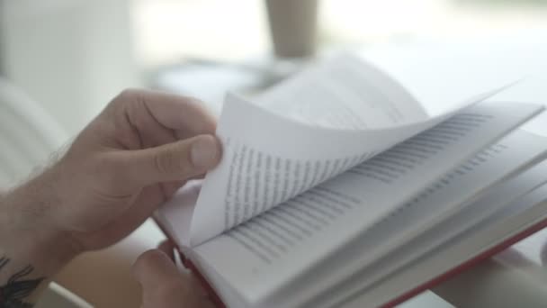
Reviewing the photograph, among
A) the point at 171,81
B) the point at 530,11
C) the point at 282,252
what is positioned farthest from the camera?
the point at 530,11

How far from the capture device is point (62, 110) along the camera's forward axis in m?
1.53

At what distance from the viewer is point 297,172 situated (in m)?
0.40

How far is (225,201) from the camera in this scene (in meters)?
0.41

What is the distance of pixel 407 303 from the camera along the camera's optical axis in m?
0.47

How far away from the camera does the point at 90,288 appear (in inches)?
20.9

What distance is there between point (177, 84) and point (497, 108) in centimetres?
57

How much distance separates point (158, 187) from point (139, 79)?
1.26 meters

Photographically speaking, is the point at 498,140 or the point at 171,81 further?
the point at 171,81

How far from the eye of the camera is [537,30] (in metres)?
0.84

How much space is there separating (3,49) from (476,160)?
1332mm

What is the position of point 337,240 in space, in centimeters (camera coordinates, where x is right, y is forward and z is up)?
(4, 35, -5)

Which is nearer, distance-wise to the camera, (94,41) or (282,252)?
(282,252)

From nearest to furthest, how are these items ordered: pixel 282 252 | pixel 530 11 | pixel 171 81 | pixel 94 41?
pixel 282 252
pixel 171 81
pixel 94 41
pixel 530 11

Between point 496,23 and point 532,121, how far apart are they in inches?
74.0

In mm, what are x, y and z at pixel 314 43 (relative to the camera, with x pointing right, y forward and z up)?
(70, 978, 188)

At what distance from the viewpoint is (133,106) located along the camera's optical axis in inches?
21.0

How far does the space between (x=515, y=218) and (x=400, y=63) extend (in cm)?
42

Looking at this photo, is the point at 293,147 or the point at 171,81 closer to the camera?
the point at 293,147

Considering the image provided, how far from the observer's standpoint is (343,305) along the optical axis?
366 millimetres

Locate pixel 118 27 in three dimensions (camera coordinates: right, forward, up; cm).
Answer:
(-44, 162, 36)

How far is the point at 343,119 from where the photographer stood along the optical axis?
575 mm

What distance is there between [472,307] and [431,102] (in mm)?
282
